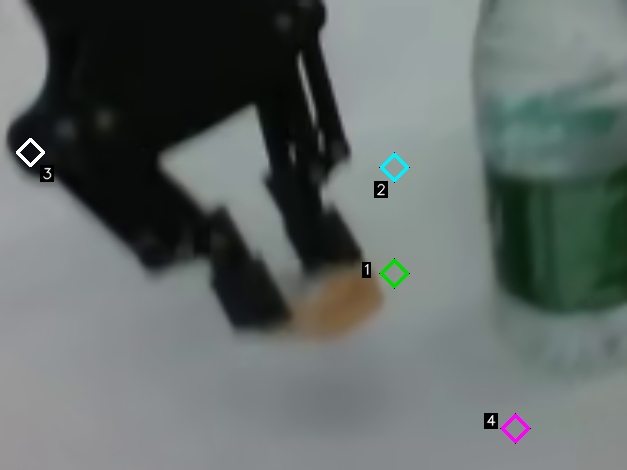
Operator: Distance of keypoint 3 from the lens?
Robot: 14.4 inches
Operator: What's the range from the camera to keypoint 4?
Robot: 18.1 inches
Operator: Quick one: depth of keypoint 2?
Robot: 23.9 inches
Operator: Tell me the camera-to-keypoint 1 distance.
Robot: 21.4 inches
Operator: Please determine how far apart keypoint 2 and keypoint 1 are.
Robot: 3.1 inches
